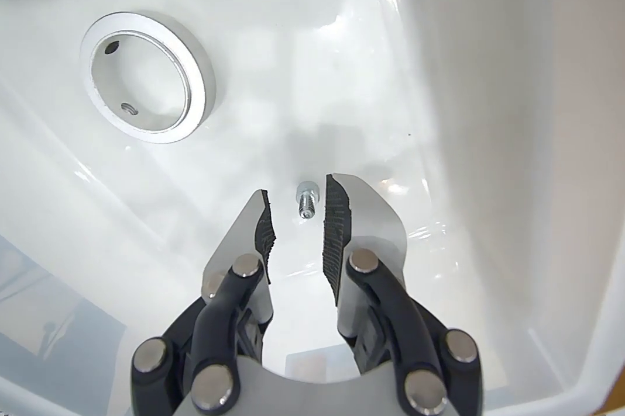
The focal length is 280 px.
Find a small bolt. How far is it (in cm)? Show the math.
Pixel: (306, 200)
Edges: (307, 181), (307, 219)
Apparent span = 219 − 181 = 38 px
Physical span ≈ 2.0 cm
Depth = focal length × physical span / apparent span = 280 × 2.0 / 38 = 14.7 cm
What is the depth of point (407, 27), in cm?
10.2
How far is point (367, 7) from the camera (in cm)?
9.9
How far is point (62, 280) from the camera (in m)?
0.199
